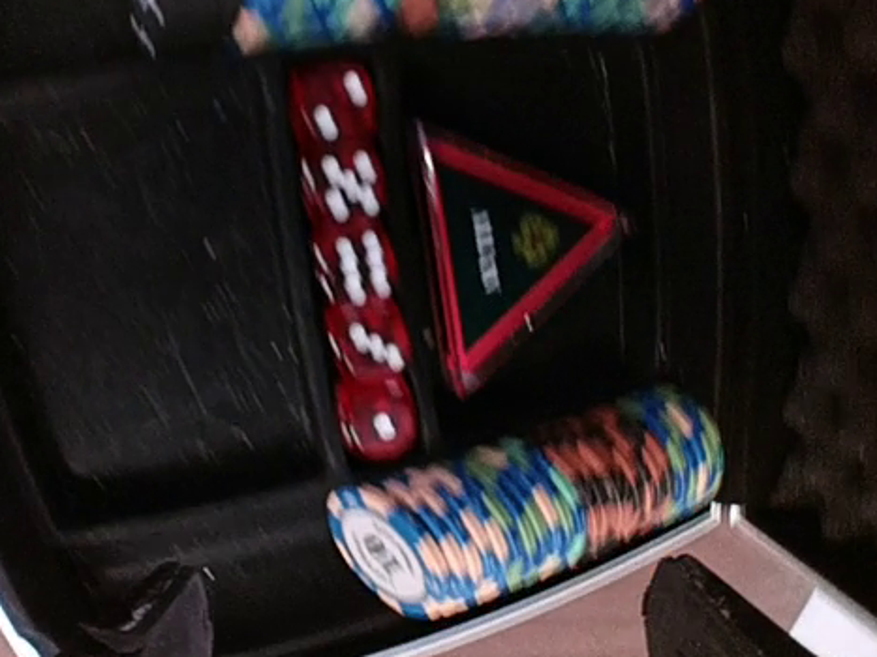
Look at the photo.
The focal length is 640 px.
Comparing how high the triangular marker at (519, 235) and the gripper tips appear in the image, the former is higher.
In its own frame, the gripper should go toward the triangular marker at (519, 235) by 0.02 m right and 0.03 m up.
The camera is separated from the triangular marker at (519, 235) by 0.16 m.
